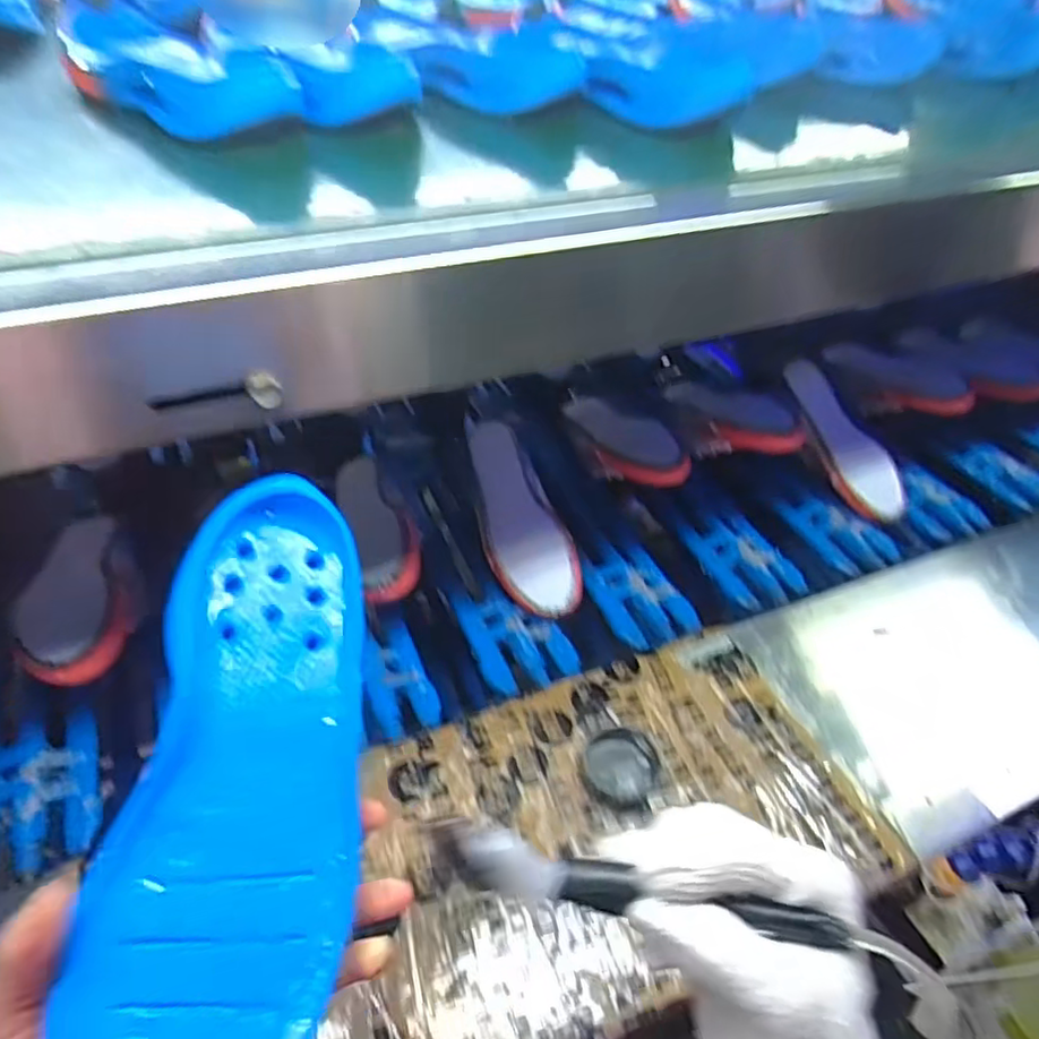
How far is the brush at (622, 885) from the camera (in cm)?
27.1
